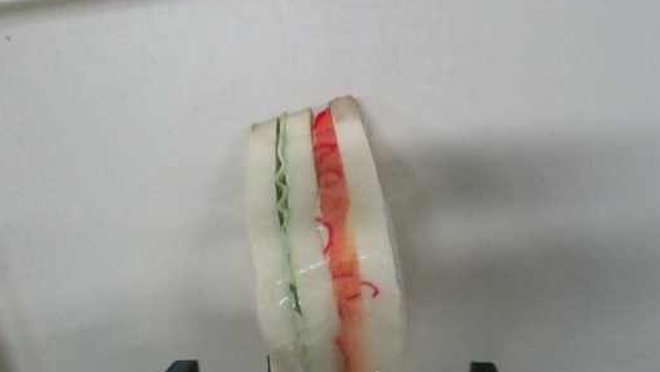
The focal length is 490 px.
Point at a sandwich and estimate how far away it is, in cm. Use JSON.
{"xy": [327, 311], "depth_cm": 16.1}
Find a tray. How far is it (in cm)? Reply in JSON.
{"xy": [576, 158], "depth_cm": 21.9}
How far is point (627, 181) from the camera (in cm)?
22.2
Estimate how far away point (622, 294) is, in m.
0.236
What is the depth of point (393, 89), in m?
0.211
